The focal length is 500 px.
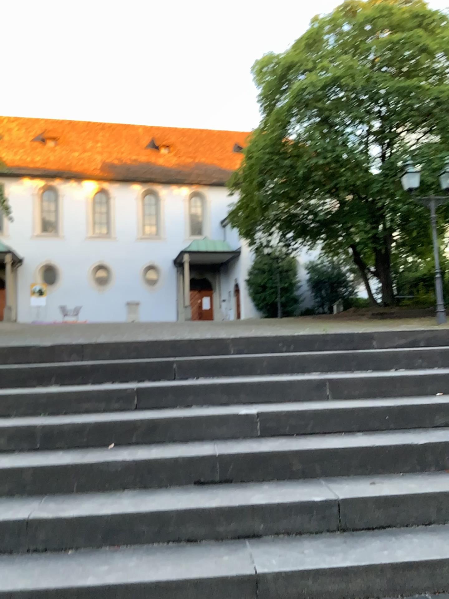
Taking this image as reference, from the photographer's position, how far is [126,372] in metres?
3.54

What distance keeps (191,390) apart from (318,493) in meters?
1.21

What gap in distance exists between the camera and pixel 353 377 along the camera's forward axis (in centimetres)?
339

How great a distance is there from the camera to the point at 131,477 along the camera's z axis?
8.27ft

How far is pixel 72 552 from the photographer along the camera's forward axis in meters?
2.13

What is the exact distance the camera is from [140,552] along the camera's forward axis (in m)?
2.11

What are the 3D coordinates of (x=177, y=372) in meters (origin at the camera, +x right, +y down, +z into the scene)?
(-0.33, 0.56, 3.57)

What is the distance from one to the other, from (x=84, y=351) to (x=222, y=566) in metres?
2.25

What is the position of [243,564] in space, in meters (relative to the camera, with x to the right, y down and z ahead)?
(0.08, 1.05, 1.95)

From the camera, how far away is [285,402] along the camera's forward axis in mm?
3166

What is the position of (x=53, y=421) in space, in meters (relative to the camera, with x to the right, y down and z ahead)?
(-1.00, 0.75, 2.95)

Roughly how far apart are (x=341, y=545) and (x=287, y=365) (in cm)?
161

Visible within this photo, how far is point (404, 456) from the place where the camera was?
2.65 metres

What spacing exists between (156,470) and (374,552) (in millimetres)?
1100

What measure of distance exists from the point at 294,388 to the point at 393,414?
25.0 inches

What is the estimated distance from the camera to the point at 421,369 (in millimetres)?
3439

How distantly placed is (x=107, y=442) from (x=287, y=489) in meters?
1.03

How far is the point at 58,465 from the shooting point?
8.54ft
